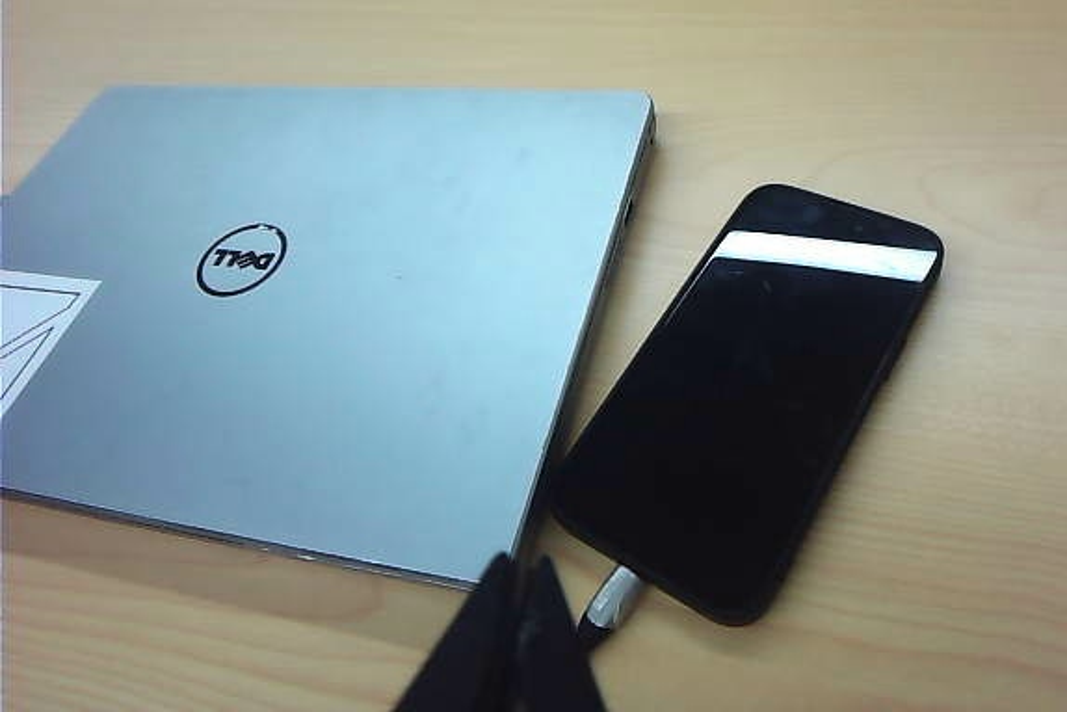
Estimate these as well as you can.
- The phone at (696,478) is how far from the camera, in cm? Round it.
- Roughly 27 centimetres from the viewpoint.
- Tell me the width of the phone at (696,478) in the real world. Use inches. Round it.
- I'd estimate 3 inches.
